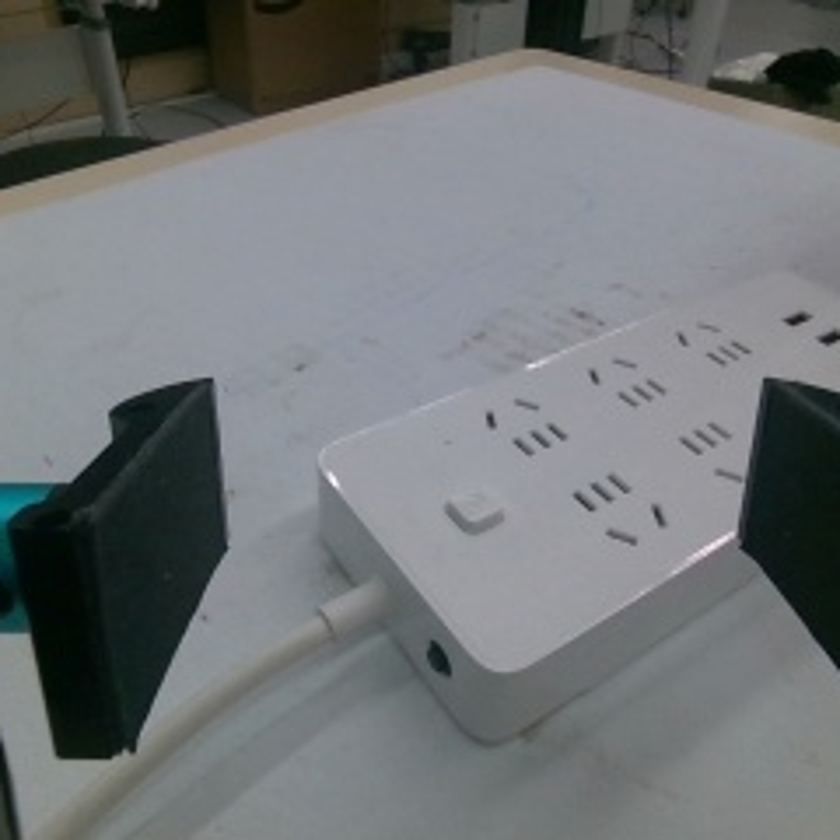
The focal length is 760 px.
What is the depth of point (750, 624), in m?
0.21
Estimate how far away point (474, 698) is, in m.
0.17
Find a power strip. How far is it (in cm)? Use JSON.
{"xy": [533, 502], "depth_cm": 20.1}
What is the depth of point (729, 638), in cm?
20.4
